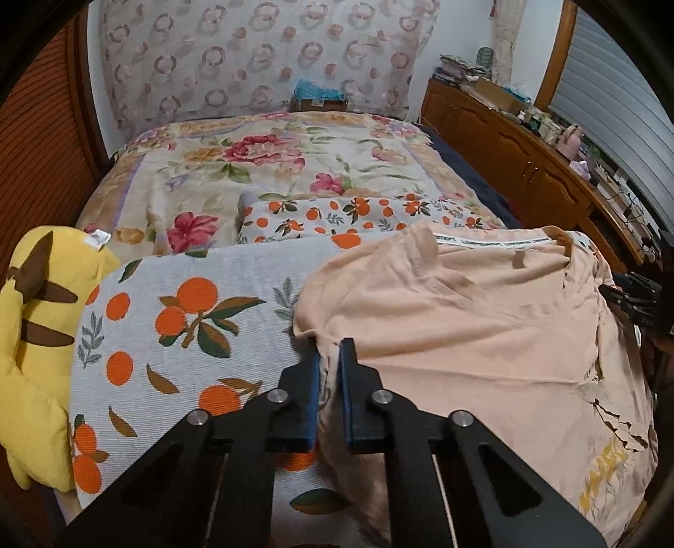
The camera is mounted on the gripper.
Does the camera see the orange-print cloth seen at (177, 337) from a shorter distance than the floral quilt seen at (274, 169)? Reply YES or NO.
YES
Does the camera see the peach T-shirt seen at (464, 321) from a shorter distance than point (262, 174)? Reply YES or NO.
YES
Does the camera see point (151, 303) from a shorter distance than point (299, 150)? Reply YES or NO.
YES
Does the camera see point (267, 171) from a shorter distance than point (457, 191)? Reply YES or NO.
YES
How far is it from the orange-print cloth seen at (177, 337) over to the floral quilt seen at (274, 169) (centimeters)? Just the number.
63.1
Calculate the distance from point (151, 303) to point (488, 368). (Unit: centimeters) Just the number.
18.8
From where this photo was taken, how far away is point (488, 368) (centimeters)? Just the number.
11.5
